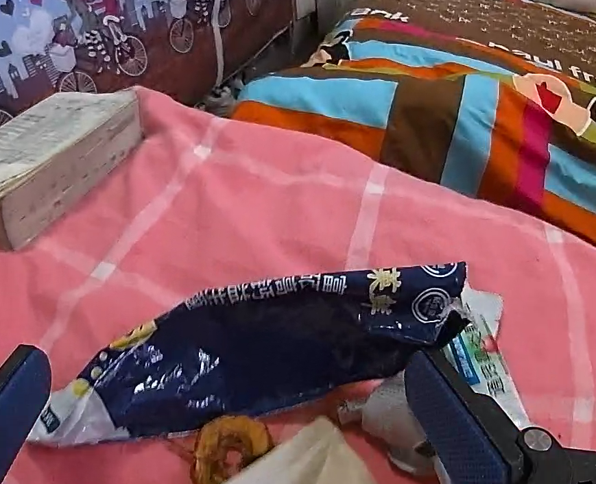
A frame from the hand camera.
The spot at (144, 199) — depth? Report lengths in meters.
~0.206 m.
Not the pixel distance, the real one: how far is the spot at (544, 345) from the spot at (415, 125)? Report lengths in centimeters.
~31.8 cm.
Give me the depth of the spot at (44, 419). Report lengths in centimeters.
~10.6 cm.
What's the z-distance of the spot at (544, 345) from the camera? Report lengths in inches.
~5.7 in.
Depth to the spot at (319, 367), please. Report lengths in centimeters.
~12.2 cm.
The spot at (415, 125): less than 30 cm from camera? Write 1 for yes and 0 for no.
0
